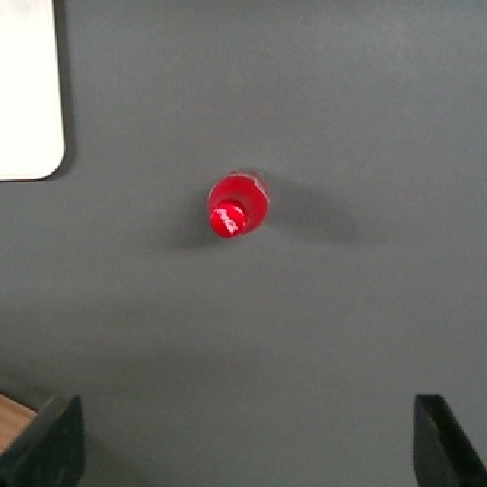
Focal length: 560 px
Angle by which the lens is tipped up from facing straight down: 12°
